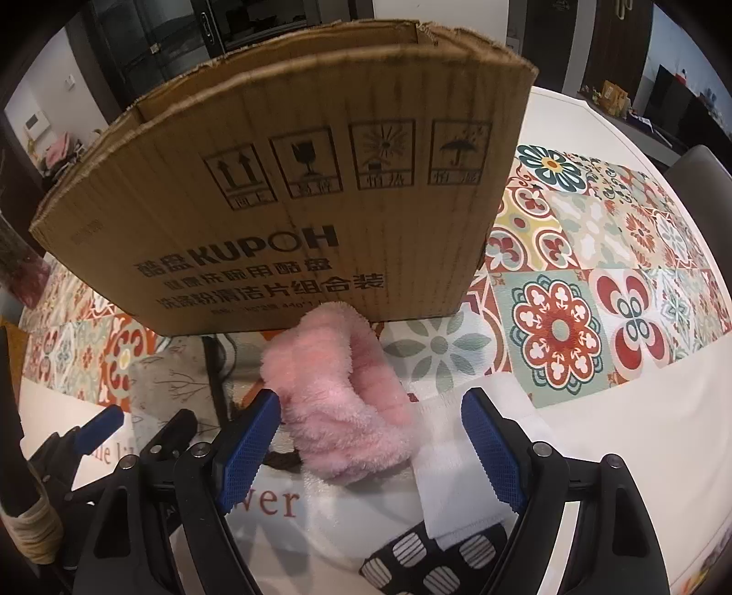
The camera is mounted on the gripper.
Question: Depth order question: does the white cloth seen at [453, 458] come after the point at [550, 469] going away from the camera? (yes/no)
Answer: Yes

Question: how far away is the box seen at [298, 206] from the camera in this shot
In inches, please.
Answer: ~3.4 inches

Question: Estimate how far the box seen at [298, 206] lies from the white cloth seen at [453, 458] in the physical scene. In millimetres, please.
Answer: ~136 millimetres

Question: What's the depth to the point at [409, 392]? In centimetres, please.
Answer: ~16.3 centimetres

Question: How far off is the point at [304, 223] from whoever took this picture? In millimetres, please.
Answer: ~93 millimetres

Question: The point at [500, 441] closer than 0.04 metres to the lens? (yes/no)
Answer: No

